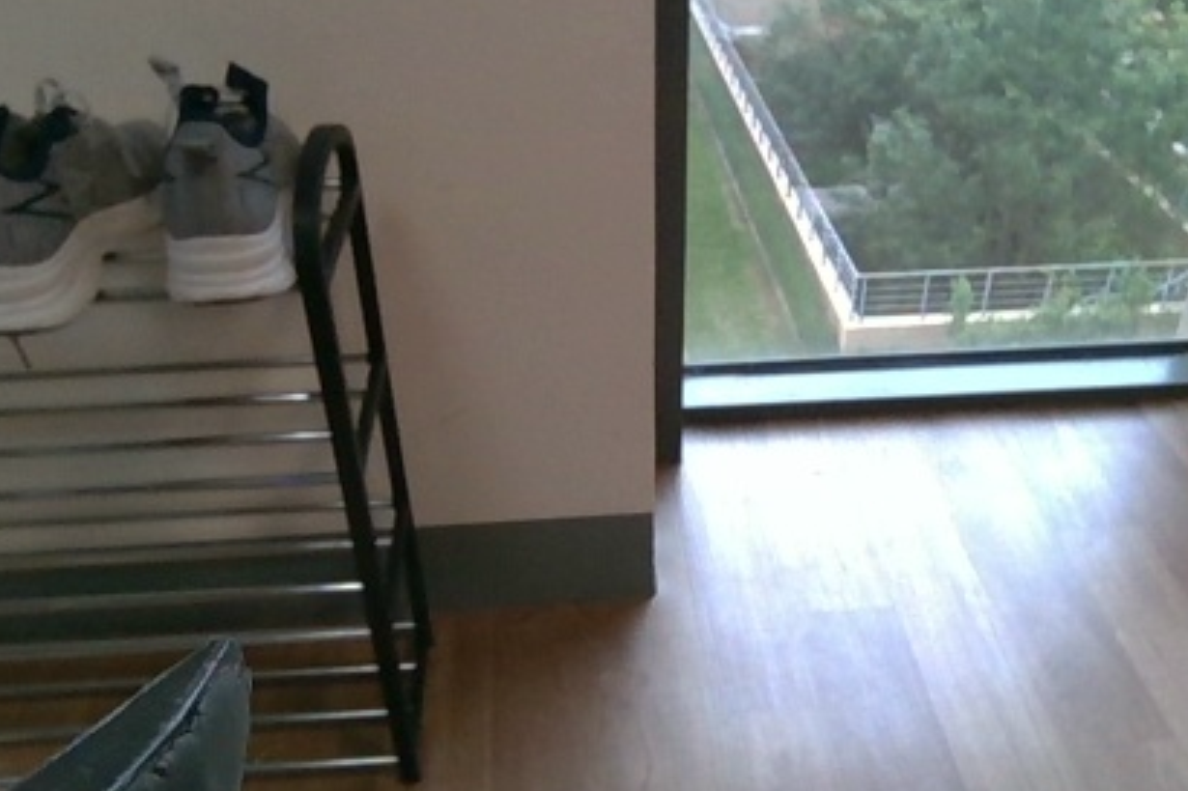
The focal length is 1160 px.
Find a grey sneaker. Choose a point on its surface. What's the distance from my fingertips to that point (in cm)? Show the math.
Where the fingertips would meet: pixel (726, 681), depth ≈ 10.0 cm
Grey sneaker: pixel (50, 189), depth ≈ 71.1 cm
Forward = object depth - fingertip depth = 71.1 - 10.0 = 61.1 cm
Right of the fingertips ≈ -37.1 cm
Down from the fingertips ≈ -16.7 cm
Distance = √(forward² + right² + down²) = √(61.1² + (-37.1)² + (-16.7)²) = 73.4 cm
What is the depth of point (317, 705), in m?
1.02
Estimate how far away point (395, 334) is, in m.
0.85
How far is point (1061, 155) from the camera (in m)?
1.32
